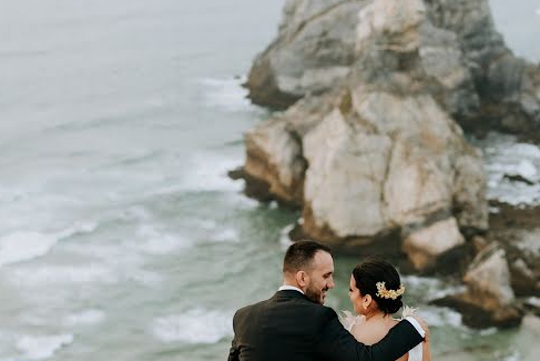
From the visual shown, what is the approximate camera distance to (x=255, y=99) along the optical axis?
183 feet

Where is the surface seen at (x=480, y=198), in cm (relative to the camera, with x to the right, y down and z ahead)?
(831, 70, 3084)

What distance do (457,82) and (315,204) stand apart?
55.4 feet

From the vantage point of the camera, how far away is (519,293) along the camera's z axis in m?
27.0

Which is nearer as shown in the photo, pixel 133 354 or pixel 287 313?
pixel 287 313

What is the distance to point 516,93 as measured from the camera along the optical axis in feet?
151

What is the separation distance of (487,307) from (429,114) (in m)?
9.34

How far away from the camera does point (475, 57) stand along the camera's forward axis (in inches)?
1862

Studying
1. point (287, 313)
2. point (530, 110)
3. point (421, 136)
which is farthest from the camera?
point (530, 110)

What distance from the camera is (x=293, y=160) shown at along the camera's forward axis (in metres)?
35.7

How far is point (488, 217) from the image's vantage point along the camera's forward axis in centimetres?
3142

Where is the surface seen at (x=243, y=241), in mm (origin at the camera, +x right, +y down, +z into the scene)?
(-1107, 2587, 33997)

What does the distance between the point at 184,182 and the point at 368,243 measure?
1391 cm

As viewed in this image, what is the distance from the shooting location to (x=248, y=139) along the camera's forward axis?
38042mm

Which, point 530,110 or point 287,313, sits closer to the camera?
point 287,313

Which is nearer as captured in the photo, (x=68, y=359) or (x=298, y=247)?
(x=298, y=247)

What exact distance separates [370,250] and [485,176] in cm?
548

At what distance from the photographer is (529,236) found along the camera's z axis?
94.3 ft

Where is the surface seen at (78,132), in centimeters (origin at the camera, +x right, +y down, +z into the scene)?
(-1201, -300, 5147)

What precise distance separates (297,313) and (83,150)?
43.5m

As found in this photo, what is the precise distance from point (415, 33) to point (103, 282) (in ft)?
58.9

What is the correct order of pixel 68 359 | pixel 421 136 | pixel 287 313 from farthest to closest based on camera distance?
pixel 421 136 > pixel 68 359 > pixel 287 313

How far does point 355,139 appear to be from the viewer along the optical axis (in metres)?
31.7
